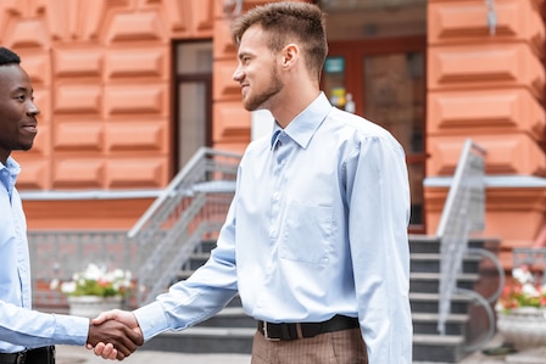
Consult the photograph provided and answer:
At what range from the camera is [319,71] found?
310cm

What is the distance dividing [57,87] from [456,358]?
24.5 feet

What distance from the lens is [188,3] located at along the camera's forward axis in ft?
45.9

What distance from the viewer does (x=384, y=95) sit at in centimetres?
1336

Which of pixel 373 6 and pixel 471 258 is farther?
pixel 373 6

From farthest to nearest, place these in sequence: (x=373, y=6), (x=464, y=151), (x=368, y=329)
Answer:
(x=373, y=6)
(x=464, y=151)
(x=368, y=329)

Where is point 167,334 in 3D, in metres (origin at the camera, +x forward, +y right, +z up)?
(10.61, -1.12, -1.62)

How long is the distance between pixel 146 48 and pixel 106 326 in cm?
1114

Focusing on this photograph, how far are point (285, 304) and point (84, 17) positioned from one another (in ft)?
39.7

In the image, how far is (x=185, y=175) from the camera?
1169cm

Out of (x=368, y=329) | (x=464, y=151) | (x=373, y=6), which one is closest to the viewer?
(x=368, y=329)

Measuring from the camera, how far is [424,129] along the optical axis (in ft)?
43.0

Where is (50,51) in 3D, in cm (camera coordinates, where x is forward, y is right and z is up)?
(1452, -324, 190)

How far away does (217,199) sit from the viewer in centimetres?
1211

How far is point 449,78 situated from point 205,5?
12.0 feet

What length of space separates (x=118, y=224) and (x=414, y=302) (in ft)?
17.1

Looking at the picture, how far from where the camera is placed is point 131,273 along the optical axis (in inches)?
449

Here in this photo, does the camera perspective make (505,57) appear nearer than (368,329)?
No

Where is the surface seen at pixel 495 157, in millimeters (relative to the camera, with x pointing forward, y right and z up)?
(11808, 2592, 283)

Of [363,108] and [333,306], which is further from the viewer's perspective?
[363,108]

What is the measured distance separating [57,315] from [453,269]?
7697 millimetres

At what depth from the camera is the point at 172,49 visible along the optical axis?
14.1m

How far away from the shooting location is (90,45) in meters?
14.3
